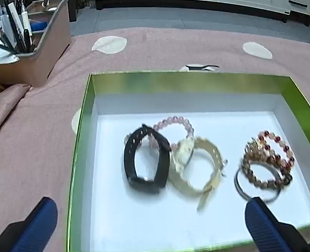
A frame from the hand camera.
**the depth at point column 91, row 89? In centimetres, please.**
27.1 centimetres.

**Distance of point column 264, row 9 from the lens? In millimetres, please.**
1720 millimetres.

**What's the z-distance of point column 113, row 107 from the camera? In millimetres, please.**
314 millimetres.

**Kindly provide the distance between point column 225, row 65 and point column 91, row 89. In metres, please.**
0.277 metres.

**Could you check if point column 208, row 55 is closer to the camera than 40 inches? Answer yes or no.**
Yes.

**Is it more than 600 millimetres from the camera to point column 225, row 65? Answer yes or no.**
No.

